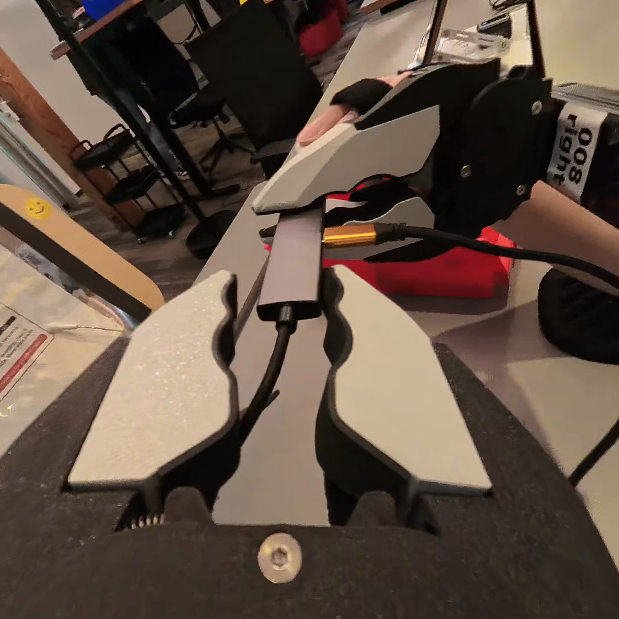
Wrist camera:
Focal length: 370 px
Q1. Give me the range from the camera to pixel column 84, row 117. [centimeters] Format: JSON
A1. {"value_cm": 443.9}

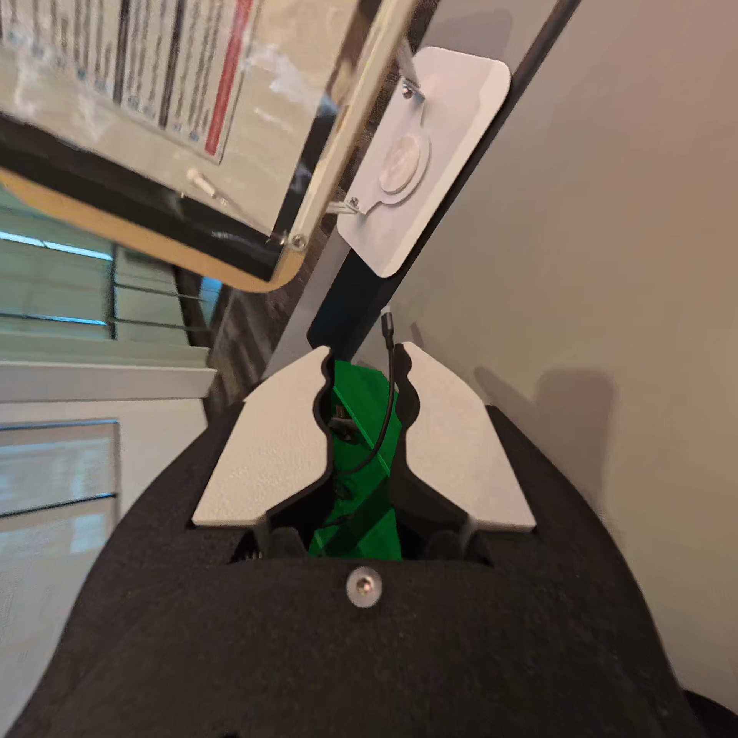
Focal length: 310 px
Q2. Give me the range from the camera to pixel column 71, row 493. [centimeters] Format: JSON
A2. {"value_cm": 225.9}

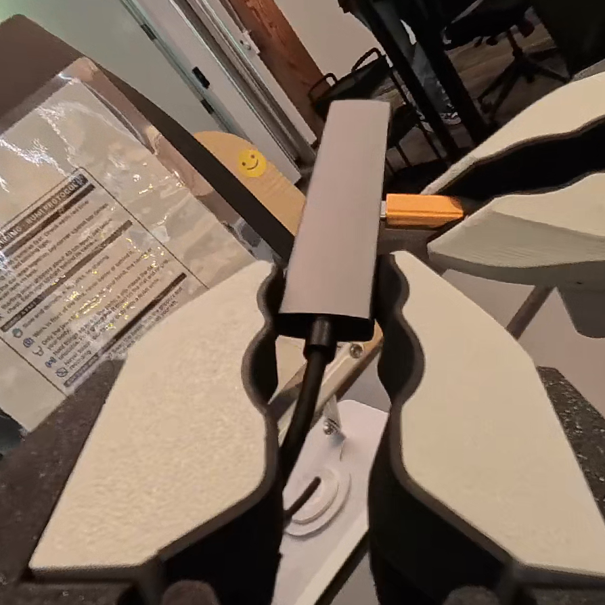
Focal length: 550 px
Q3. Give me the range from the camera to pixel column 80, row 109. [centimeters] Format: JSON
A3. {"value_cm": 42.6}

